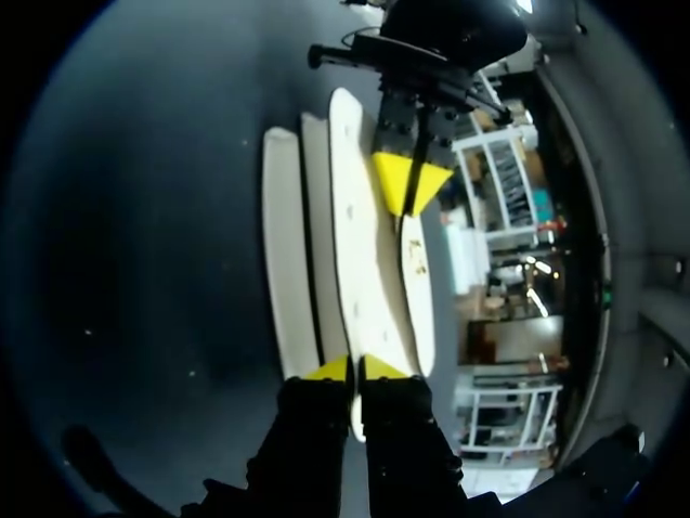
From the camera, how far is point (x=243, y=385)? 10.0 centimeters
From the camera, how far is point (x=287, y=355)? 12.5 centimeters
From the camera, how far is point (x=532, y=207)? 183.9 centimeters
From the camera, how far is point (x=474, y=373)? 256.3 centimeters
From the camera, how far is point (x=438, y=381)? 35.3 centimeters
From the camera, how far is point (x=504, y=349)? 342.7 centimeters
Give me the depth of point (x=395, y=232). 14.7 centimeters
